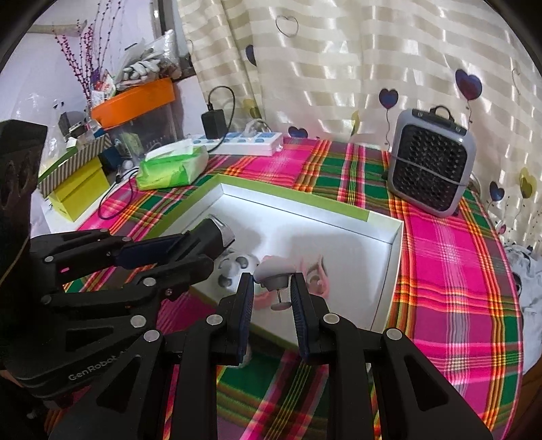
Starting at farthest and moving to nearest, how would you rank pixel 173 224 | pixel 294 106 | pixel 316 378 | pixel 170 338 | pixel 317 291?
1. pixel 294 106
2. pixel 173 224
3. pixel 317 291
4. pixel 316 378
5. pixel 170 338

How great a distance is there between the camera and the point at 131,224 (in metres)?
0.280

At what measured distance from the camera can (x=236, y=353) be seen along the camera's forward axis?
66 millimetres

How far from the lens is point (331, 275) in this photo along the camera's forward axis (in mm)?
187

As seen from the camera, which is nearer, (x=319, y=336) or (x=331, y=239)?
(x=319, y=336)

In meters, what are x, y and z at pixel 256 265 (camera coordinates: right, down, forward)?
(-0.013, 0.035, 0.191)

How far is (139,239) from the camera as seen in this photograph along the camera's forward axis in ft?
0.832

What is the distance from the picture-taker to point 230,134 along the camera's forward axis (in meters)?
0.450

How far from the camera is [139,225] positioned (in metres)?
0.277

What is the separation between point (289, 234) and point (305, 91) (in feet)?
1.036

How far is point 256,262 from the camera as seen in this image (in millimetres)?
194

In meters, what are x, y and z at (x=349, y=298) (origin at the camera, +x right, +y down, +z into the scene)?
(0.070, 0.063, 0.167)

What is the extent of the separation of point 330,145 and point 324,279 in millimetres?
337

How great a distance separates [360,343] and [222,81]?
529mm

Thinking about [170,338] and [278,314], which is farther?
[278,314]

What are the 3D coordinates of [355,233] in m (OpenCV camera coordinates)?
(0.095, 0.007, 0.218)

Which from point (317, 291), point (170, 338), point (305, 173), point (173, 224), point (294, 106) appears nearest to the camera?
point (170, 338)

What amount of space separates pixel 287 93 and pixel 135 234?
39.0 cm

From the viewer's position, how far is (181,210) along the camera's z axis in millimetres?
241

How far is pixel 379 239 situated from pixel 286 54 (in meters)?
0.373

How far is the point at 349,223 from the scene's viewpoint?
215 mm

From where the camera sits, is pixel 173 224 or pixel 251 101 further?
pixel 251 101

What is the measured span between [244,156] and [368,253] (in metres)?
0.303
